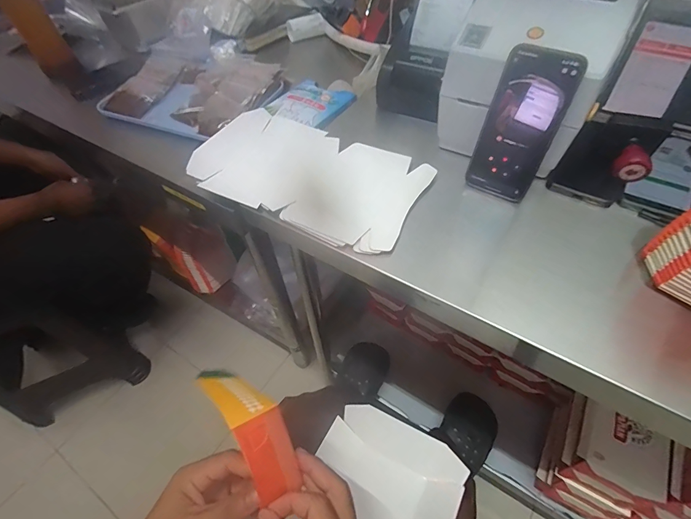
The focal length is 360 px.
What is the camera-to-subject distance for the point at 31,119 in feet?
2.793

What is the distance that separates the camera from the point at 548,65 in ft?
1.237

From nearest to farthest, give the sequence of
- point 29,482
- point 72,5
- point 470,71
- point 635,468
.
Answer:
point 470,71, point 635,468, point 72,5, point 29,482

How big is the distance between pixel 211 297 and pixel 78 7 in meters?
0.813

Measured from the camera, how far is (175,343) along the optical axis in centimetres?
122.1

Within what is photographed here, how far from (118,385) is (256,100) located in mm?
1007

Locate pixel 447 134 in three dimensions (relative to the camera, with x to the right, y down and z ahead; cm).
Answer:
(14.4, -17.6, 50.8)

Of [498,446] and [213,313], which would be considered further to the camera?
[213,313]

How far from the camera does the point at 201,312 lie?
4.105 feet

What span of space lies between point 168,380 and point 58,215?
63.9 centimetres

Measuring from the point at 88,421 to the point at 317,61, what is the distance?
1.246 metres

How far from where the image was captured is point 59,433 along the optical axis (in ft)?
3.492

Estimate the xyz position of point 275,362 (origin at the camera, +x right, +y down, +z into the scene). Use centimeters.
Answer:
(-23.2, 34.1, 119.3)

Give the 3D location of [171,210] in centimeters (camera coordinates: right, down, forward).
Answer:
(-48.8, -13.6, 100.8)

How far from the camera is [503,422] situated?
907mm

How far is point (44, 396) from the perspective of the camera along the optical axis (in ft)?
3.344

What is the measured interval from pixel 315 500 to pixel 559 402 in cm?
74.7

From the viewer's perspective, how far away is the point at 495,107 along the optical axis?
0.421 m

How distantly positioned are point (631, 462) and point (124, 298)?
1.183 metres

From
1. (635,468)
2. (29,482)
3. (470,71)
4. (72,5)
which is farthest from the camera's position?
(29,482)

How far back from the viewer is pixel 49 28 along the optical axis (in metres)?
0.828

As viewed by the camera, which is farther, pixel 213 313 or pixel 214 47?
pixel 213 313

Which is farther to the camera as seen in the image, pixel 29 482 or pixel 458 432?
pixel 29 482
